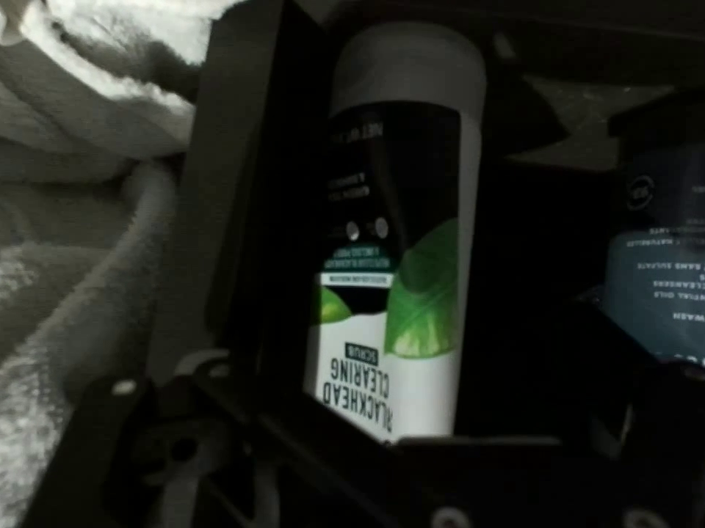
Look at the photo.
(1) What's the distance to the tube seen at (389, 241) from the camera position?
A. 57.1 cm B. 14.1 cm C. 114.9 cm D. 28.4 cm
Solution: B. 14.1 cm
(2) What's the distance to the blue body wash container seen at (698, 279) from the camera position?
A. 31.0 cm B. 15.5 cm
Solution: B. 15.5 cm
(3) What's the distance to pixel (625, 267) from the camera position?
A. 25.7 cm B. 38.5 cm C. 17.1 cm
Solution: C. 17.1 cm
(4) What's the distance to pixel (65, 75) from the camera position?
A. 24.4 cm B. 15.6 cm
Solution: B. 15.6 cm
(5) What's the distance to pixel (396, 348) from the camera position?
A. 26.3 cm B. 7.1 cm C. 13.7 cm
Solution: C. 13.7 cm
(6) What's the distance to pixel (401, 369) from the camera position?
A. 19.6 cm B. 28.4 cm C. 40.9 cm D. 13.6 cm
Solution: D. 13.6 cm
